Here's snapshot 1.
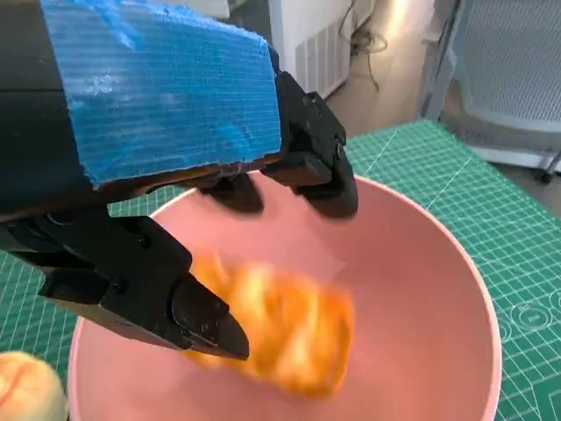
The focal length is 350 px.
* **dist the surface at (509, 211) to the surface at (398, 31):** 225.0 cm.
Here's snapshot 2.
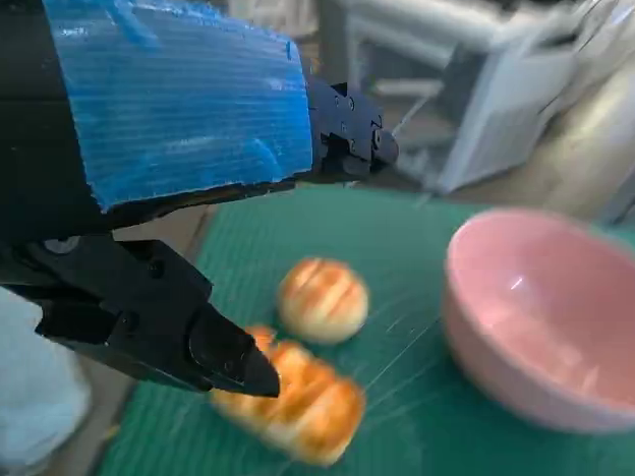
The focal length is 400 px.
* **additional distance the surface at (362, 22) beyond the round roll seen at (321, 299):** 114.2 cm.
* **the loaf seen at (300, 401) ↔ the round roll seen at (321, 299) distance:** 8.8 cm.
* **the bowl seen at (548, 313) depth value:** 38.8 cm.
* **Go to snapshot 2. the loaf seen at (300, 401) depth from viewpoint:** 25.3 cm.
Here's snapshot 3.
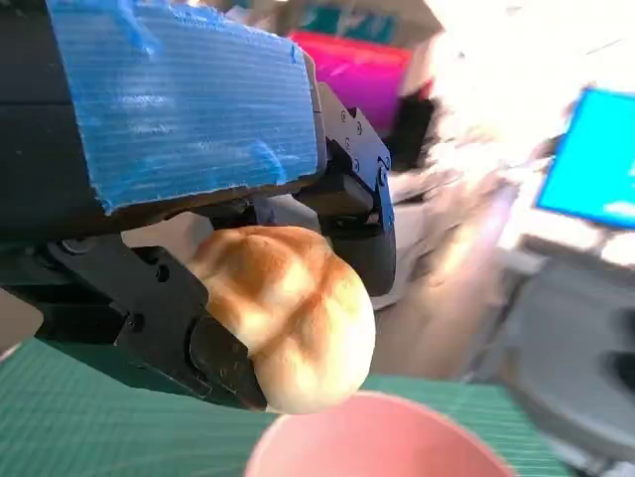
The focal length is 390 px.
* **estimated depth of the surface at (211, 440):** 35.0 cm.
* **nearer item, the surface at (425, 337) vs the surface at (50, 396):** The surface at (50, 396).
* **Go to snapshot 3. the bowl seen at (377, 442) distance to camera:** 32.2 cm.
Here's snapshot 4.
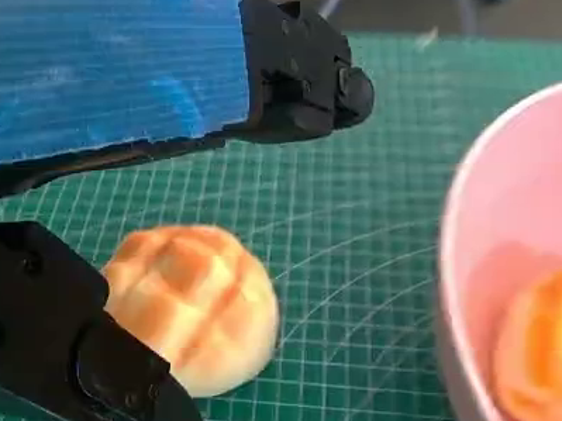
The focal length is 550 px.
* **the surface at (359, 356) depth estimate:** 24.9 cm.
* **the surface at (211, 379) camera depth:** 20.7 cm.
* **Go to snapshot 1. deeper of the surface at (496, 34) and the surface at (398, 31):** The surface at (398, 31).
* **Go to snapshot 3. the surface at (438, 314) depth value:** 196.0 cm.
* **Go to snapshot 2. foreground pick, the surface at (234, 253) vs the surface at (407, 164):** The surface at (234, 253).
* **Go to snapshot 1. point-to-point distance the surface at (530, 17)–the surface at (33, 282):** 96.0 cm.
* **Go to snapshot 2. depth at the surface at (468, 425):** 30.9 cm.
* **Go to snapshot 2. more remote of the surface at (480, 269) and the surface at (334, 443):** The surface at (480, 269).
